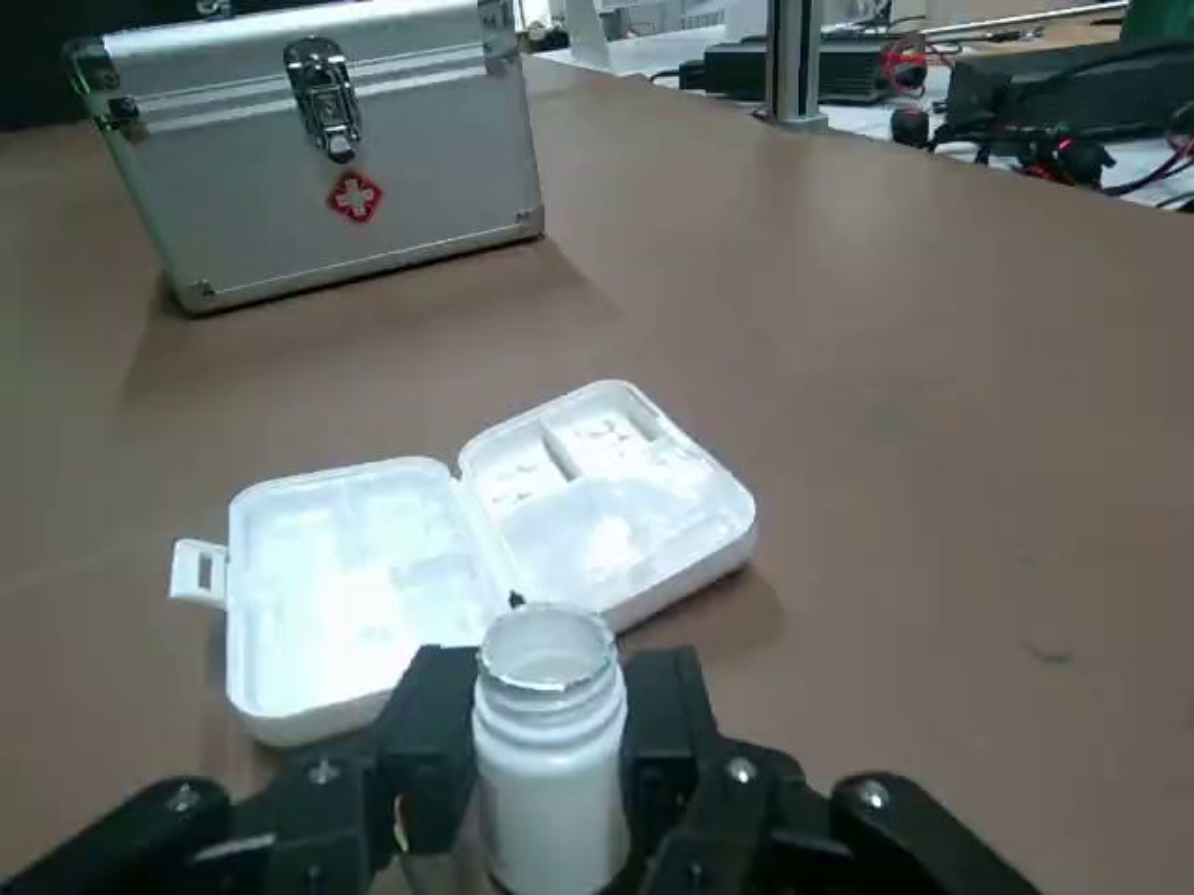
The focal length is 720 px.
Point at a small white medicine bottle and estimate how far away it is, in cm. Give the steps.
Position in the image: (543, 748)
Endpoints: (476, 749), (620, 749)
Size in the image = 620 − 476 = 144 px
True size ≈ 2.4 cm
Distance from the camera = focal length × true size ÷ size in the image = 720 × 2.4 ÷ 144 = 12.0 cm
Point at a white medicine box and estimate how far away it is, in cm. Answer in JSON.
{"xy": [476, 543], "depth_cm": 23.4}
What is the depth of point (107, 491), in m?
0.31
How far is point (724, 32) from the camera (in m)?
1.40
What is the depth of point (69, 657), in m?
0.23
